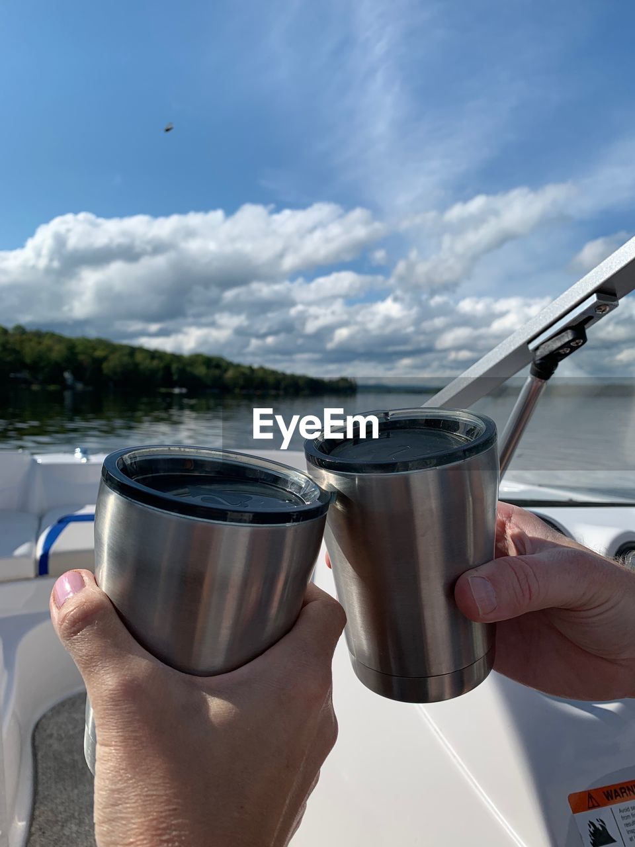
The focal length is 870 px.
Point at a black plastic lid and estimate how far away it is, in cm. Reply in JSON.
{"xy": [213, 486], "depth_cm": 34.0}
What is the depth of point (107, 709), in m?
0.30
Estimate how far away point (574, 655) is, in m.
0.48
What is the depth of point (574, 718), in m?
0.48
